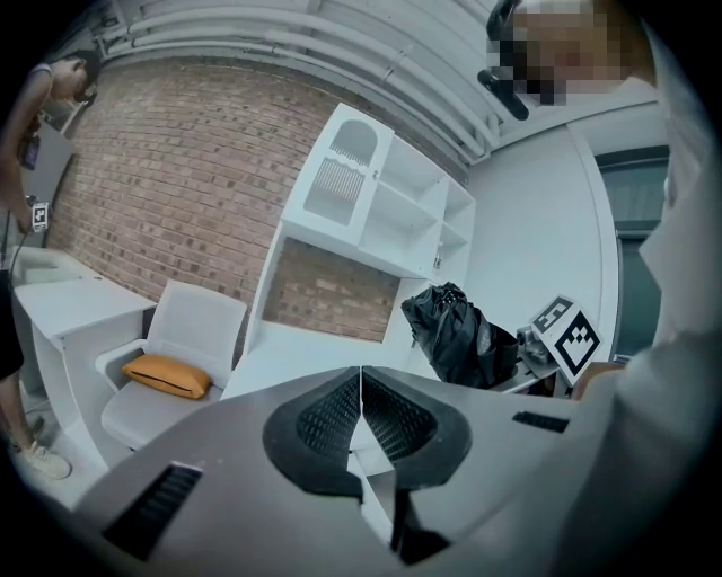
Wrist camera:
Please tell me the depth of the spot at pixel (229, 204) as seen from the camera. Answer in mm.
687 mm
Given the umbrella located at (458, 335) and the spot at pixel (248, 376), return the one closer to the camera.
The umbrella located at (458, 335)
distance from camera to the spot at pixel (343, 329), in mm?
976 mm
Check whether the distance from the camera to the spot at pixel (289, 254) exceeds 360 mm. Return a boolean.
True
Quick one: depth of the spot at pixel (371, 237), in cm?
92.7 cm
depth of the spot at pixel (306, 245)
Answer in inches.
33.8 in
